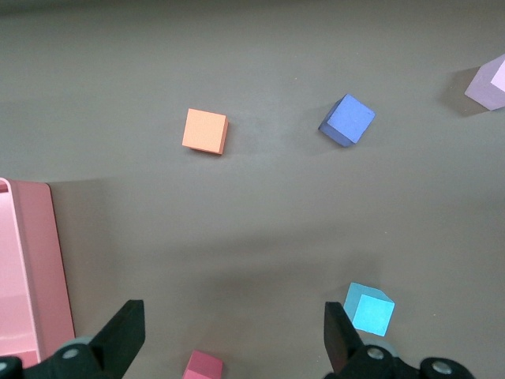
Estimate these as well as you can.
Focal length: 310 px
(1) 50mm: is the block @ (349, 118) wider than that?
Solution: Yes.
(2) The block @ (349, 118) — depth in mm?
Solution: Roughly 486mm from the viewpoint.
